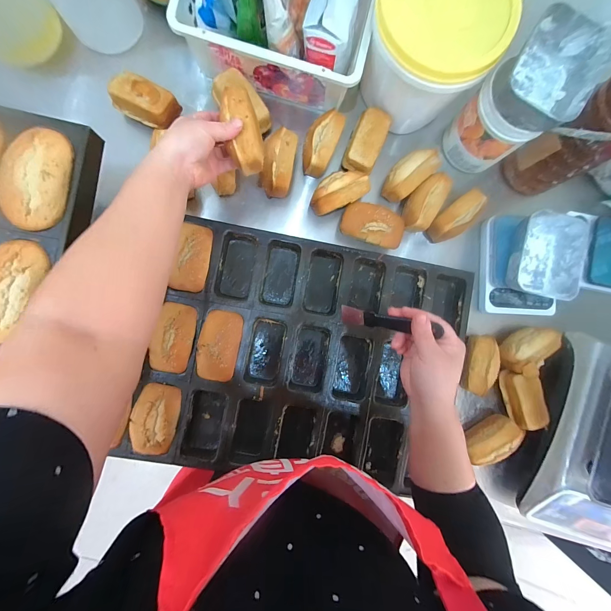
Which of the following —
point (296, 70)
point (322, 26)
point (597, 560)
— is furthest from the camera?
point (597, 560)

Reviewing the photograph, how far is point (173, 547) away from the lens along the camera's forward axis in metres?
0.18

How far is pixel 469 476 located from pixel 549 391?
1.063ft

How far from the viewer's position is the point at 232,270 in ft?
1.61

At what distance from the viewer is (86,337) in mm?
223

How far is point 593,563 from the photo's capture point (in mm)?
1142

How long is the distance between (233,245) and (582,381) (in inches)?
24.72

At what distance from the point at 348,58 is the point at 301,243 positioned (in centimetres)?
30.0

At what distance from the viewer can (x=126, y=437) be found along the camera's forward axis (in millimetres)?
447

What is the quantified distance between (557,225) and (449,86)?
0.31 m

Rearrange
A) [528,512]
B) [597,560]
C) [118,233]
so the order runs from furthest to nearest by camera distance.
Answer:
[597,560] → [528,512] → [118,233]

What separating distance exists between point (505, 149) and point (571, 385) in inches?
16.19

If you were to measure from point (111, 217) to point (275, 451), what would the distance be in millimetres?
399

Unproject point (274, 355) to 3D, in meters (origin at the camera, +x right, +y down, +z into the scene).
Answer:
(-0.054, 0.087, 0.485)

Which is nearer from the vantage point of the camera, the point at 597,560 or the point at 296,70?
the point at 296,70

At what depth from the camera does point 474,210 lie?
0.48 meters

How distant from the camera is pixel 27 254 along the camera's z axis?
0.30 metres

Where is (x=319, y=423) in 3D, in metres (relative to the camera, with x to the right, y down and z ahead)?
(0.023, 0.195, 0.466)

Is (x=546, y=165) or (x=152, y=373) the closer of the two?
(x=152, y=373)

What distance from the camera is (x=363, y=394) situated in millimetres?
476

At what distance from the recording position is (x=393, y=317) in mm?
359

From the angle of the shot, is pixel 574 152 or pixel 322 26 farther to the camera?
pixel 574 152

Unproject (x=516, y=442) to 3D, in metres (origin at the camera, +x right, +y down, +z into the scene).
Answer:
(0.347, 0.226, 0.463)
